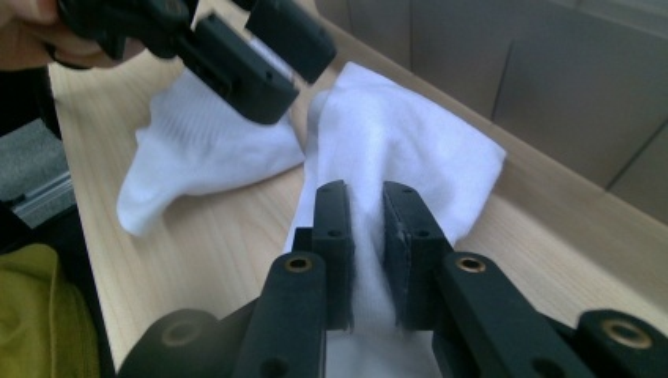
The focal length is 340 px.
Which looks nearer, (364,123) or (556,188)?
(364,123)

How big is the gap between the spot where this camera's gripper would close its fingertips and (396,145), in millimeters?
24

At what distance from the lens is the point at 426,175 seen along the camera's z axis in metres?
0.113

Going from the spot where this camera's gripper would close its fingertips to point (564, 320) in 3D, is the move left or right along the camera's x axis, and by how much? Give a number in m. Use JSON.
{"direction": "right", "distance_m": 0.073}

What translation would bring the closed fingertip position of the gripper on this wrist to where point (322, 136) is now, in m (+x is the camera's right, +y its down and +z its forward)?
(-0.013, -0.026, 0.017)

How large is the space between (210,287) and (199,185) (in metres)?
0.050

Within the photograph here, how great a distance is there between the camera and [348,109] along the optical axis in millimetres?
125

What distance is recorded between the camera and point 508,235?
0.142 meters

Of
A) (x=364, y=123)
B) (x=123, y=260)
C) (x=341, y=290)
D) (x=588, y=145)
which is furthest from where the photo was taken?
(x=123, y=260)

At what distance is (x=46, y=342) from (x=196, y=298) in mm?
119

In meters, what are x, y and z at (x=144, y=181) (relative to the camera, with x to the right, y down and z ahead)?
(-0.098, -0.003, 0.176)

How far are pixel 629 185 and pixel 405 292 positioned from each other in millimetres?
119

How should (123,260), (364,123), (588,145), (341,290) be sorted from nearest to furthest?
(341,290)
(364,123)
(588,145)
(123,260)

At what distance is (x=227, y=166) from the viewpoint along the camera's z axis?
17.2 cm

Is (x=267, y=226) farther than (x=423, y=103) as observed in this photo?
Yes

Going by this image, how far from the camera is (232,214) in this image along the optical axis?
0.172 metres

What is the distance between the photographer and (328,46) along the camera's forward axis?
143 millimetres

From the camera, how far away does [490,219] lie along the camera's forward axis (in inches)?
5.81

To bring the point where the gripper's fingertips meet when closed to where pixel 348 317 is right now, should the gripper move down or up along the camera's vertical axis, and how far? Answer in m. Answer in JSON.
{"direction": "down", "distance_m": 0.025}

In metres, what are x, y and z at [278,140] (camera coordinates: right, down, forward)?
(-0.028, -0.024, 0.175)

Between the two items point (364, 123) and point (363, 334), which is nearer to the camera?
point (363, 334)

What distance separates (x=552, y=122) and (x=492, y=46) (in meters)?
0.041

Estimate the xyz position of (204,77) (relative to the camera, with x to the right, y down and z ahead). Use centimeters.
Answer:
(-4.7, -4.0, 12.3)

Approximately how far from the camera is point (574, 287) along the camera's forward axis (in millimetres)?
127

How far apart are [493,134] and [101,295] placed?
20.5cm

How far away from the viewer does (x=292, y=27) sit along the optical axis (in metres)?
0.141

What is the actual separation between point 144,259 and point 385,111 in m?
0.134
